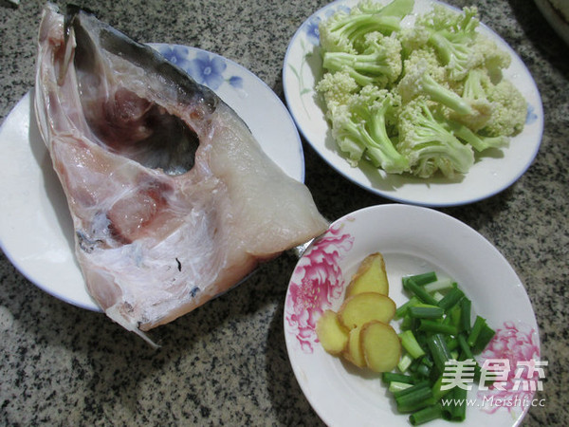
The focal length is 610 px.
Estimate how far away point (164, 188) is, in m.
0.45
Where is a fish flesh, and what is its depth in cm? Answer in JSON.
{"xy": [157, 175], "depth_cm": 44.9}
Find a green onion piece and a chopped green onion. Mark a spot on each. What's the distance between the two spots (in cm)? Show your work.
Green onion piece: at (437, 327), depth ≈ 44.5 cm
Chopped green onion: at (438, 350), depth ≈ 43.8 cm
Difference in the image plane ≈ 1.5 cm
Depth difference = 44.5 - 43.8 = 0.7 cm
Distance = √(difference in the image plane² + depth difference²) = √(1.5² + 0.7²) = 1.7 cm
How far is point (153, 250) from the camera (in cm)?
43.3
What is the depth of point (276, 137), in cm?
49.0
